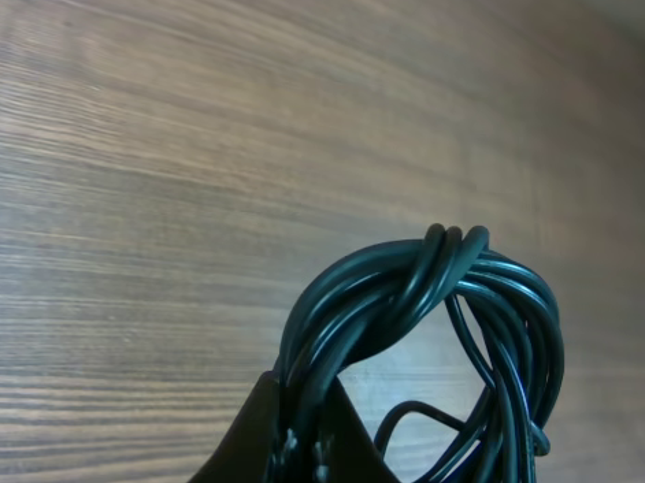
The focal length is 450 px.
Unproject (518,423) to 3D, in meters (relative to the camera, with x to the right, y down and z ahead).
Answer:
(0.049, 0.046, 0.113)

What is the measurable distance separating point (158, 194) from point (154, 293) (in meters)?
0.062

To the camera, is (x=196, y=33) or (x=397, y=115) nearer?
(x=196, y=33)

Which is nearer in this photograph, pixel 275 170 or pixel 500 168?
pixel 275 170

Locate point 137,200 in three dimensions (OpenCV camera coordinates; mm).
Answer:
(-113, -25, 266)

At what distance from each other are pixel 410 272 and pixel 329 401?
0.098 feet

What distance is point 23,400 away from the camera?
21.5 cm

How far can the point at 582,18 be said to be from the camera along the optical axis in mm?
647

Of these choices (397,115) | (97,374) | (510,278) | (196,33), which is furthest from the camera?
(397,115)

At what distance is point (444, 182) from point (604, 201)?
27.8 centimetres

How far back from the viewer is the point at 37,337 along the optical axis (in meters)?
0.223

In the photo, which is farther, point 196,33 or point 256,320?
point 196,33

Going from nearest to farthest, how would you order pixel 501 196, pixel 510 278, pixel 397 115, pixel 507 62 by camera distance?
1. pixel 510 278
2. pixel 397 115
3. pixel 501 196
4. pixel 507 62

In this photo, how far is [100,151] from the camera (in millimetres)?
260

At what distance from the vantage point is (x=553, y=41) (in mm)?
585

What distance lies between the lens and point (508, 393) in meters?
0.114

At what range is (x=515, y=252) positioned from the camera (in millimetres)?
446

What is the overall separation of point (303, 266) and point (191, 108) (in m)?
0.133

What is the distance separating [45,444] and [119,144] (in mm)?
171

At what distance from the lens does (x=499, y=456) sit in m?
0.114

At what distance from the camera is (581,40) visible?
2.060ft

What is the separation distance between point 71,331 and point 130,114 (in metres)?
0.137

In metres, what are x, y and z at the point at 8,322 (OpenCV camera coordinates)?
(-0.161, 0.041, 0.218)
